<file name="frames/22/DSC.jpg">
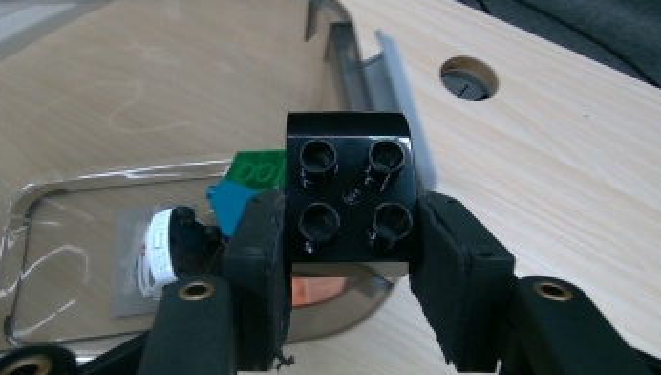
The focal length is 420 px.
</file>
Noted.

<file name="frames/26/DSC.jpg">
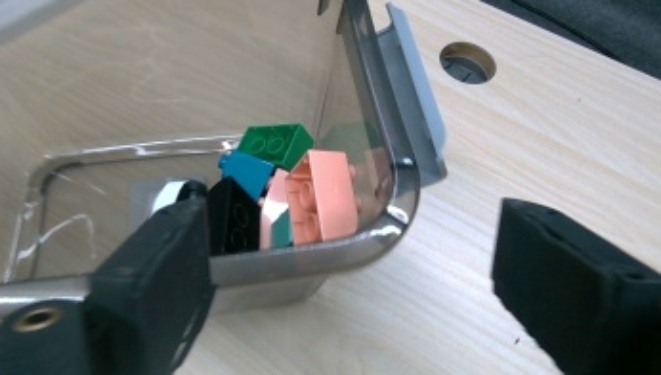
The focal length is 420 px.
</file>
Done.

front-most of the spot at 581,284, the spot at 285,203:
spot at 581,284
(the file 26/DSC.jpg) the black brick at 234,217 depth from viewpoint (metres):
0.215
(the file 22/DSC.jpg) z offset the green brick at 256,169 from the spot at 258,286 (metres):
0.191
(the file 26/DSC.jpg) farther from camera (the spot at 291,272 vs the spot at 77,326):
spot at 291,272
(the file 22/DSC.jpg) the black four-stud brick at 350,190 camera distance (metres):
0.098
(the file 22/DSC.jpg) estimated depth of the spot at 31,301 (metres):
0.239
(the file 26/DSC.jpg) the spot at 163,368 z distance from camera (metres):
0.070
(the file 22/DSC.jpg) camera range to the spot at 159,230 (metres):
0.197
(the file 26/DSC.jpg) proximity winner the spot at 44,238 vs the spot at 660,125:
spot at 44,238
